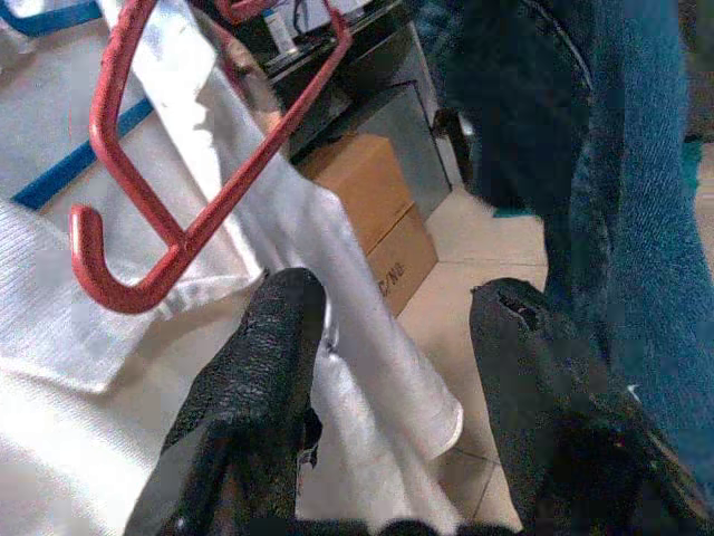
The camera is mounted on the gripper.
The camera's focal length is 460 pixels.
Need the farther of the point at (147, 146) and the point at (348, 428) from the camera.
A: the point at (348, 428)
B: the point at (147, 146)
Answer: A
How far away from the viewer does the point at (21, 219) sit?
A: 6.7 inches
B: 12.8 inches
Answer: A
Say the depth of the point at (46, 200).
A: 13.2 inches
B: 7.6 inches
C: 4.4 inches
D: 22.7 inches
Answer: B
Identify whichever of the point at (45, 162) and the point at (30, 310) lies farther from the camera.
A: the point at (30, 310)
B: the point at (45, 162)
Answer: B
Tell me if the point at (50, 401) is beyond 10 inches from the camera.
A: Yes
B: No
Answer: B
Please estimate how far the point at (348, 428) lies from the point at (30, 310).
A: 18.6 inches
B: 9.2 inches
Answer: B
